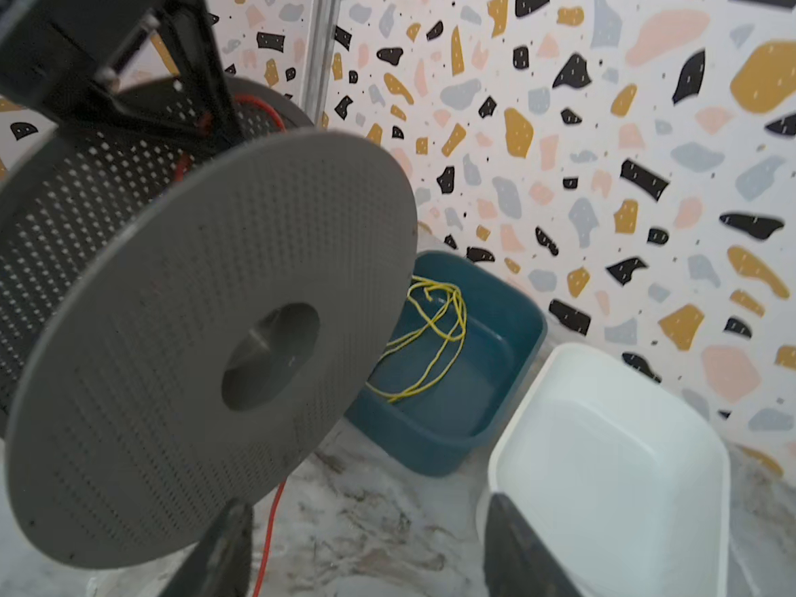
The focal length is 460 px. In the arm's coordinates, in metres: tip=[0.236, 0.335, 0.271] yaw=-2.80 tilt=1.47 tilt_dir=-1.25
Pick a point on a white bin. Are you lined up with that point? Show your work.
White bin: pixel (607, 464)
Going straight down, the gripper lands: below the image
Gap right in the image: about 0.291 m
Gap up in the image: about 0.215 m
Image right, in the arm's axes = (cos(yaw), sin(yaw)) = (cos(-2.80), sin(-2.80)) = (-0.942, -0.335)
Image up, in the arm's axes = (-sin(yaw), cos(yaw)) = (0.335, -0.942)
Move = gap right * image right + gap up * image up = 0.291 * (-0.942, -0.335) + 0.215 * (0.335, -0.942) = (-0.202, -0.300) m
Goal = tip + move = (0.236, 0.335) + (-0.202, -0.300) = (0.034, 0.035) m
Distance to move = sqrt((-0.202)^2 + (-0.300)^2) = 0.362 m
Lined up (within 0.02 m)? 0.362 >= 0.02, so no
